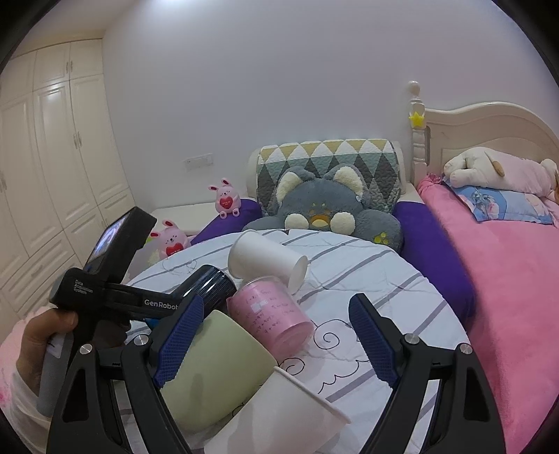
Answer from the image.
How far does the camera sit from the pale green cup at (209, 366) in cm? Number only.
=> 13.2
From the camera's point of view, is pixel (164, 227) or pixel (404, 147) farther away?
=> pixel (164, 227)
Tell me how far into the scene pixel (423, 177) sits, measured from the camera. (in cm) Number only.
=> 85.6
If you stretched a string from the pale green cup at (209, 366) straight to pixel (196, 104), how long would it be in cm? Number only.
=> 138.2
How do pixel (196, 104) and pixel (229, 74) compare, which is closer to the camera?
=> pixel (229, 74)
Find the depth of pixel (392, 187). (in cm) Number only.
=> 79.5
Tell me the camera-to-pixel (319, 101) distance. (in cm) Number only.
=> 88.6
